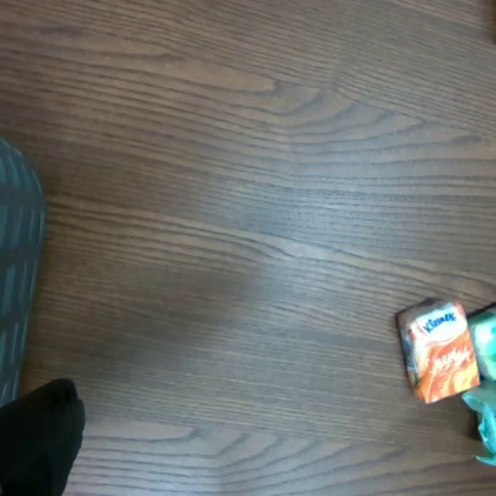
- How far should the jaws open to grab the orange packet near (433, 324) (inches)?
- 2.2 inches
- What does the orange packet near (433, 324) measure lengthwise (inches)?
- 3.1 inches
